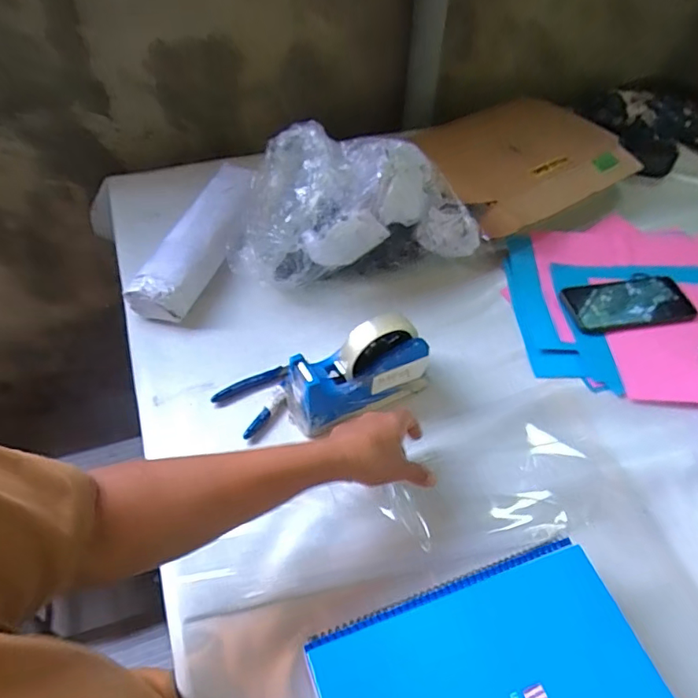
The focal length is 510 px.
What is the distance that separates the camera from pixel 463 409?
58.8 cm

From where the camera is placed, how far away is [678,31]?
3.499ft

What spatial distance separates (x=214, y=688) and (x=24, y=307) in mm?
1005

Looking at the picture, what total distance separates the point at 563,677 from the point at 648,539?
0.646 feet

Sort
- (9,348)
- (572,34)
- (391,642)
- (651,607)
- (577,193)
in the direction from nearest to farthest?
(391,642)
(651,607)
(577,193)
(572,34)
(9,348)

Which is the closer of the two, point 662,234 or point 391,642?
point 391,642

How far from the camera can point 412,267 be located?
28.93 inches

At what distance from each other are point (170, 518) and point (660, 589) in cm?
45.1

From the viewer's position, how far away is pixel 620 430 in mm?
575

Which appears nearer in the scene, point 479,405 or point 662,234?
point 479,405

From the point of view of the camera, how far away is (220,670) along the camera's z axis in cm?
42.1

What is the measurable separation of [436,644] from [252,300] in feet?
1.500

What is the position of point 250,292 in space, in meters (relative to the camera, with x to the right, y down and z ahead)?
(-0.128, -0.073, 0.677)

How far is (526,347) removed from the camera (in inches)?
25.65

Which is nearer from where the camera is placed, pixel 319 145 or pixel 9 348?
pixel 319 145

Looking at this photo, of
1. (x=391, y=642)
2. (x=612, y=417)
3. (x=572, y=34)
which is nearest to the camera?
(x=391, y=642)

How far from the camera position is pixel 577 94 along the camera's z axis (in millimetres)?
1127

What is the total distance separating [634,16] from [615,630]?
113.5cm

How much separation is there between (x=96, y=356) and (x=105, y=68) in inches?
26.13

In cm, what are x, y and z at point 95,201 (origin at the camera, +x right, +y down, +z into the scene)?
(-47.5, -27.4, 98.4)

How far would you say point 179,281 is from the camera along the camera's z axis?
0.645m

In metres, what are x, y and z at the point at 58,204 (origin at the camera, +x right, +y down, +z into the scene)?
(-0.539, -0.267, 0.976)

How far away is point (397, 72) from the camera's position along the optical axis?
3.778 ft
